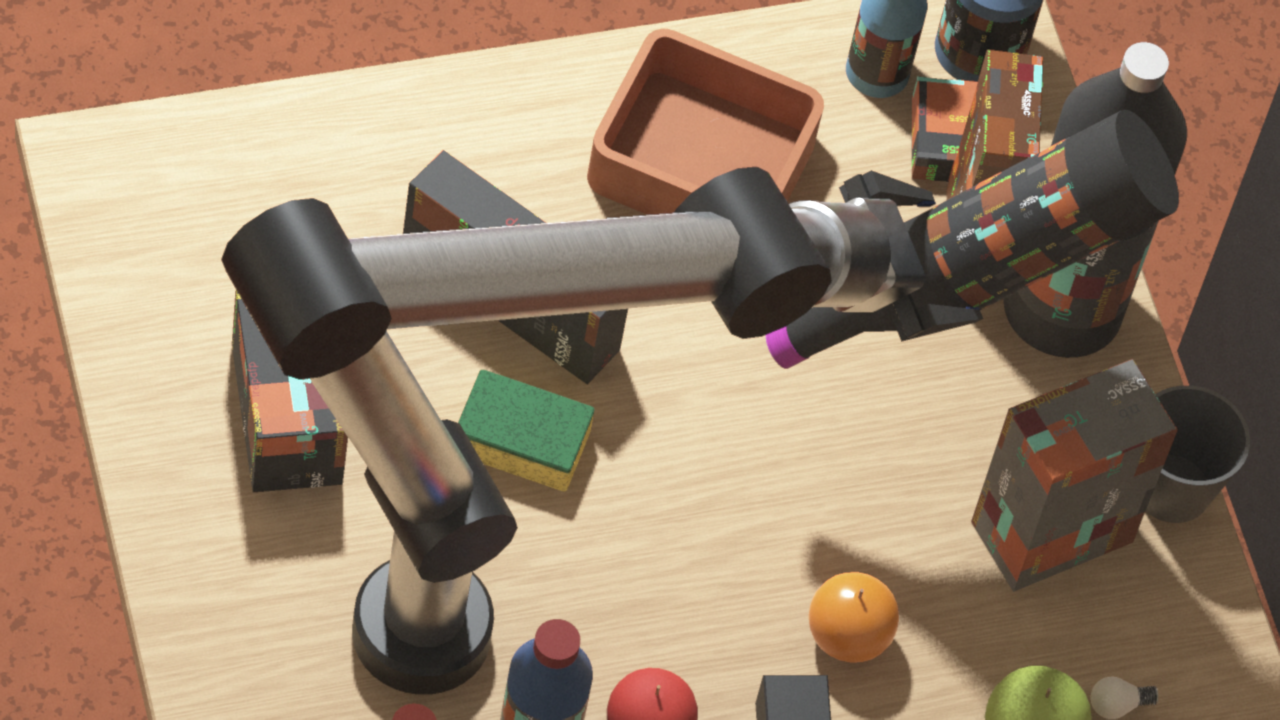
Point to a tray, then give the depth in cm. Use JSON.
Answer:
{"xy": [698, 124], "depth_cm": 361.8}

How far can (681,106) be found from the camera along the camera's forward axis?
3.624 meters

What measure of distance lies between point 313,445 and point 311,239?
0.523 m

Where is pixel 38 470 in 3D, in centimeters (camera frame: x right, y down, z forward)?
(-50.8, 9.3, 415.9)

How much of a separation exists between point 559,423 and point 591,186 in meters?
0.223

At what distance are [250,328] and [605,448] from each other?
0.877 feet

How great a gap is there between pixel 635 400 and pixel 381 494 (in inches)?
13.14

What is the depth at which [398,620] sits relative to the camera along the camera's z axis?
3.314 m

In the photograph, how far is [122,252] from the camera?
3510 millimetres

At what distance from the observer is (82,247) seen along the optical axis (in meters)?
3.509

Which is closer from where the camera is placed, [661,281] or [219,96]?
[661,281]

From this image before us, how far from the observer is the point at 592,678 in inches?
127.92

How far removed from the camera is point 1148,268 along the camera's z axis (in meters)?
4.387

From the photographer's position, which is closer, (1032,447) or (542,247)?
(542,247)

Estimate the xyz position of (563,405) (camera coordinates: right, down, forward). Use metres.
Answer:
(-0.053, 0.032, 3.445)

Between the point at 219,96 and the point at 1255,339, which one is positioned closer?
the point at 219,96

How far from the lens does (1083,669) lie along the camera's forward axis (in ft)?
11.209

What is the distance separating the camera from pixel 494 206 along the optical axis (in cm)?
345.7

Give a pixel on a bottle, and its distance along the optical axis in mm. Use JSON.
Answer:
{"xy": [549, 676], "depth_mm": 3219}
